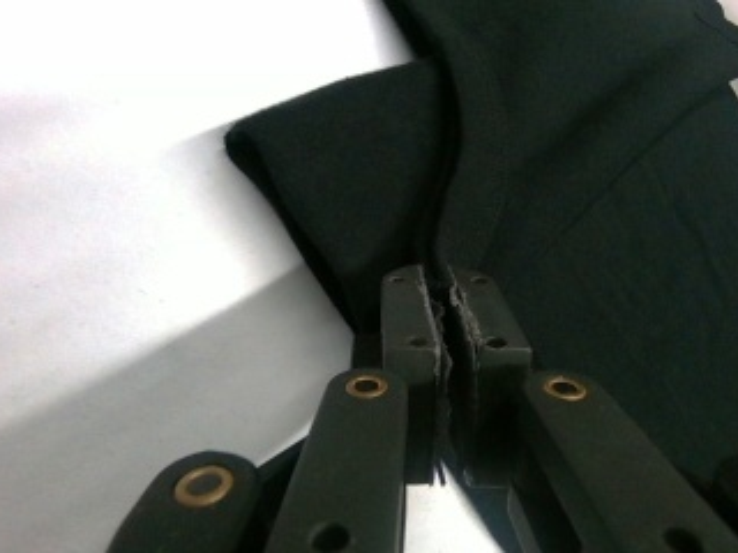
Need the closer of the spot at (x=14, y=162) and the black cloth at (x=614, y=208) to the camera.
the spot at (x=14, y=162)

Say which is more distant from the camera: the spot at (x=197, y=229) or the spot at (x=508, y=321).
the spot at (x=197, y=229)

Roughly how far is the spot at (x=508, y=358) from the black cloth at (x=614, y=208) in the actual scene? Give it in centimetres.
15.6 centimeters

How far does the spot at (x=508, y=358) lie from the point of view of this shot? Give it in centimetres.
7.5 centimeters

